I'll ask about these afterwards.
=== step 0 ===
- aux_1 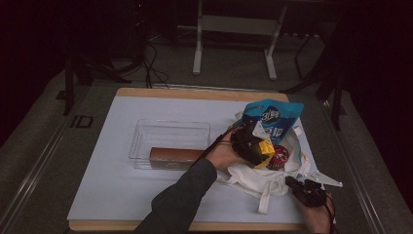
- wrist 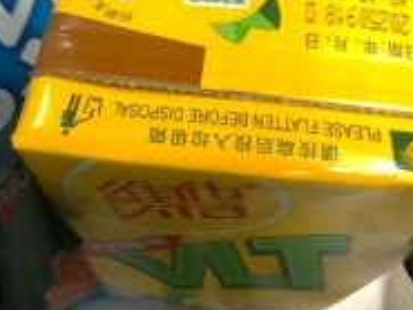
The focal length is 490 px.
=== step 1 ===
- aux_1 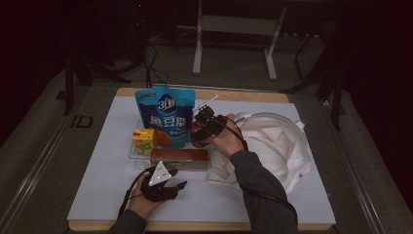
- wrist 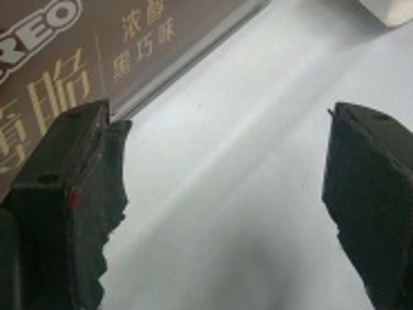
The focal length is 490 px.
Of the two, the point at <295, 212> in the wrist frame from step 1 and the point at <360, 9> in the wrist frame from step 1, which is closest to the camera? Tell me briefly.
The point at <295, 212> in the wrist frame from step 1.
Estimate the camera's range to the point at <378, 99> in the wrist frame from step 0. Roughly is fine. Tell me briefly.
7 centimeters or so.
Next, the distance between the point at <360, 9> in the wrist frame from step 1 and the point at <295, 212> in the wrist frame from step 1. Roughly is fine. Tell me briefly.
They're about 9 centimeters apart.
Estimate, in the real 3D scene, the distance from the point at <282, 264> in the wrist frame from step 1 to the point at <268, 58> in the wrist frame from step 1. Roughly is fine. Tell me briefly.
approx 7 centimeters
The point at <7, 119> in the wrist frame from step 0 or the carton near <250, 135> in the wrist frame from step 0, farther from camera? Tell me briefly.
The point at <7, 119> in the wrist frame from step 0 sits farther back.
